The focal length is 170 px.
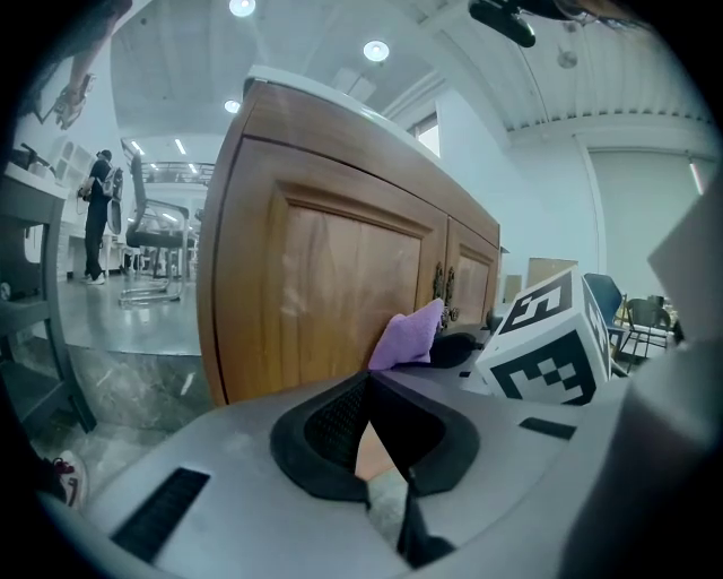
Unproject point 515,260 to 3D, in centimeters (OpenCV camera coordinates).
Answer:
(191.9, -35.0, 173.1)

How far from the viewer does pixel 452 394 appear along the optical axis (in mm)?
72

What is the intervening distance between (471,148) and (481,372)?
3417mm

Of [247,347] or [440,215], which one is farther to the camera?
[440,215]

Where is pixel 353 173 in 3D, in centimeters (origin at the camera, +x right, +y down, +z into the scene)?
(-1.2, -11.5, 15.1)

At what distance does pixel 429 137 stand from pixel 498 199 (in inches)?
94.85

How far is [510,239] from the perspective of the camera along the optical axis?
1.771 meters

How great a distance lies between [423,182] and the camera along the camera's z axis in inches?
7.99

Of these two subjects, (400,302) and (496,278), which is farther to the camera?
(496,278)

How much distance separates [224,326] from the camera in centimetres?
10.9

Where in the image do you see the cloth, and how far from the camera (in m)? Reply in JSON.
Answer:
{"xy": [410, 338], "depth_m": 0.169}

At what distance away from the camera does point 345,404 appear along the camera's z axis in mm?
78

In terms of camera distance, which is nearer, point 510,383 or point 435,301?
point 510,383

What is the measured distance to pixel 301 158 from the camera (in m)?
0.124

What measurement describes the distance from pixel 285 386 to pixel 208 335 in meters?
0.086

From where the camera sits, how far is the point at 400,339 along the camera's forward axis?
0.173 meters

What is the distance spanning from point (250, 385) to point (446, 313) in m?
0.273

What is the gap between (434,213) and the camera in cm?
22.2
